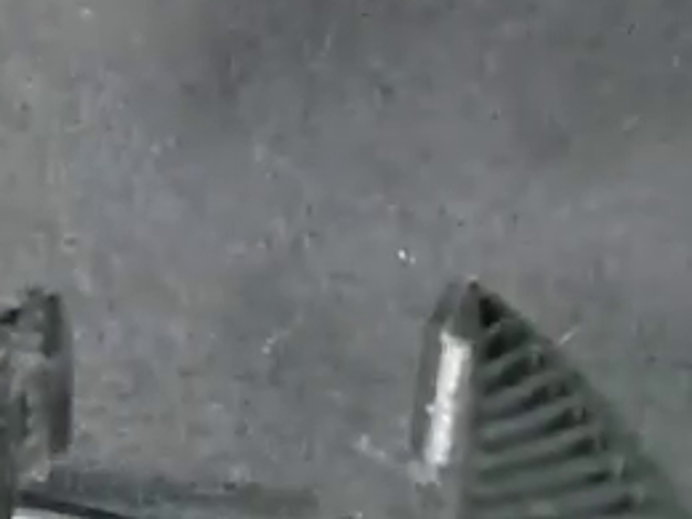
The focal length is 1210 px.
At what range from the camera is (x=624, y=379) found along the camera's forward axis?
158 mm

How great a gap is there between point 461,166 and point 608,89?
18 mm

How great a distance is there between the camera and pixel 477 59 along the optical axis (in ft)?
0.458

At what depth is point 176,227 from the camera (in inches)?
5.67

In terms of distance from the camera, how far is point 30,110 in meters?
0.136

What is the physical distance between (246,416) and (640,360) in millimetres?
48

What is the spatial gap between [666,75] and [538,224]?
2.2 cm

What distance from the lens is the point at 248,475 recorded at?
6.25 inches

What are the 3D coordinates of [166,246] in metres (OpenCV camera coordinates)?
(-0.021, -0.001, 0.145)

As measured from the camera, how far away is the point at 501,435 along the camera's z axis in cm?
10.5

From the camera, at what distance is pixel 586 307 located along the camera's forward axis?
15.4cm

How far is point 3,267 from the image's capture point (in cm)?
14.4

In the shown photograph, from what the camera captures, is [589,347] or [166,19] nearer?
[166,19]

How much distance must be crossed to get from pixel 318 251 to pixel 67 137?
1.30 inches

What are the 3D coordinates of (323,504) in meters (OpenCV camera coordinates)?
(-0.003, 0.032, 0.161)

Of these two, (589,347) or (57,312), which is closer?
(57,312)

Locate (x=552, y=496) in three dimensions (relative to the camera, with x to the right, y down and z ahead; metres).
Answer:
(0.016, 0.018, 0.099)

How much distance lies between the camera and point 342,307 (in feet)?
0.494
